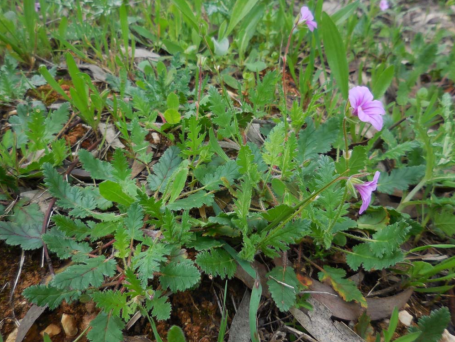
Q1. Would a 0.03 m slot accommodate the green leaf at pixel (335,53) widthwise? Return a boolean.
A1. True

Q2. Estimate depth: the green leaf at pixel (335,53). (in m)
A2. About 0.292 m

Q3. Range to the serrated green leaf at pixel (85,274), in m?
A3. About 0.201 m

